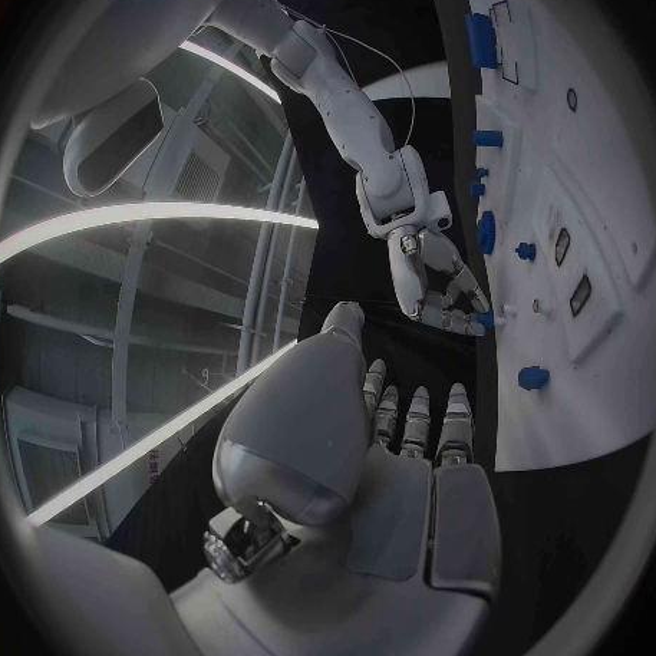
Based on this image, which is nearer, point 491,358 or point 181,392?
point 491,358

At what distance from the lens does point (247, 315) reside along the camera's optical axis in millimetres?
2195

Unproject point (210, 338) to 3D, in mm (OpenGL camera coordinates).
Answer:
(-1474, -106, -2193)

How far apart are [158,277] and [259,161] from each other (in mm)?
2014

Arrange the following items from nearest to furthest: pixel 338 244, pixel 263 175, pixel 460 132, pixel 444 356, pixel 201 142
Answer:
pixel 460 132
pixel 444 356
pixel 338 244
pixel 201 142
pixel 263 175

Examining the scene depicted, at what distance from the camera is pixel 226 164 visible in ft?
6.998

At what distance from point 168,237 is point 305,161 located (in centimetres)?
174.7

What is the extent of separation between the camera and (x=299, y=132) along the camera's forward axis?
1238 mm

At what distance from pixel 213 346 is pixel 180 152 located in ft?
6.681

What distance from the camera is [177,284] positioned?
1.882m

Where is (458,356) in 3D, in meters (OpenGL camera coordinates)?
(0.625, -0.113, -0.812)

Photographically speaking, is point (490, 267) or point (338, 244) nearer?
point (490, 267)

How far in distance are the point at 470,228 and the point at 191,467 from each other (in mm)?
1336

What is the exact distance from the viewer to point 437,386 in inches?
31.09

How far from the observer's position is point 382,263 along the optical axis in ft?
4.036

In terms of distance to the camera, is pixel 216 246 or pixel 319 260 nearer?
pixel 319 260

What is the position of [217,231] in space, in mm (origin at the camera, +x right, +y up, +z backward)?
(-1434, 993, -2180)

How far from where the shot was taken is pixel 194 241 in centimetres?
198.2

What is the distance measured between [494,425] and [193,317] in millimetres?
2639

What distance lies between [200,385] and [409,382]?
246.2 centimetres

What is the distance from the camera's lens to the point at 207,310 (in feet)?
7.043

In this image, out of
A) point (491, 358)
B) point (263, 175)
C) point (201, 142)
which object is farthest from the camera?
point (263, 175)

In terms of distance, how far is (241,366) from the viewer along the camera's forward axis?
216.3cm
